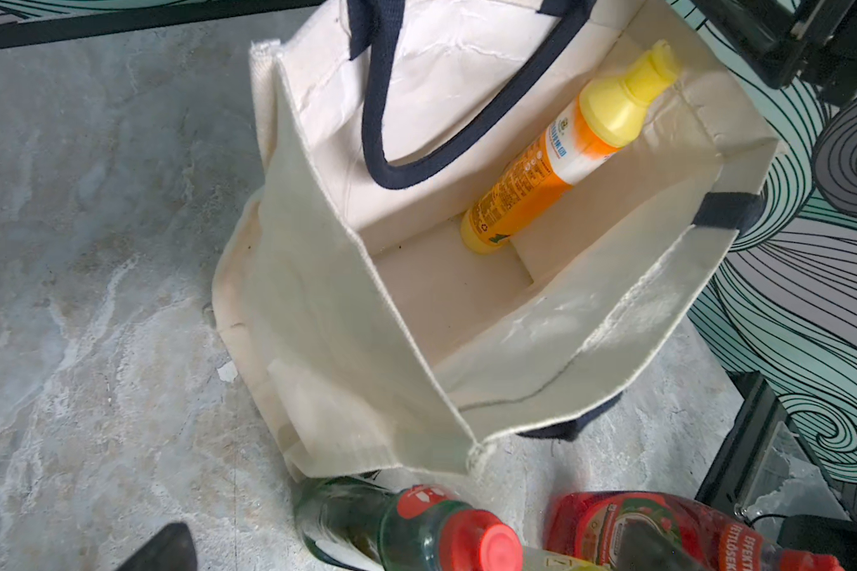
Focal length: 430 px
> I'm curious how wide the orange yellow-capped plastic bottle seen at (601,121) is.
5.0 cm
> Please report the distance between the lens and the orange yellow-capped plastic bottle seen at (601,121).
32.5 cm
